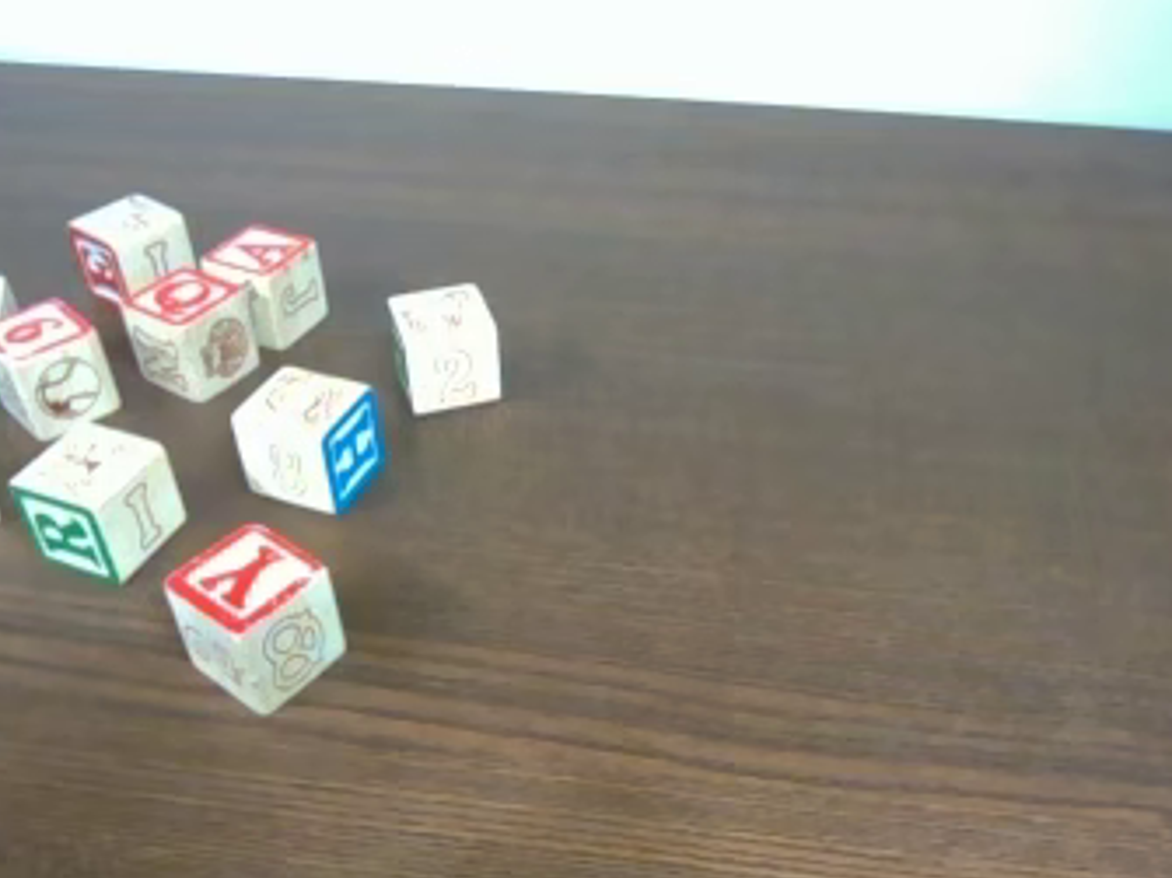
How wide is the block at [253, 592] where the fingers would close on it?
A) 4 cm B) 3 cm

A

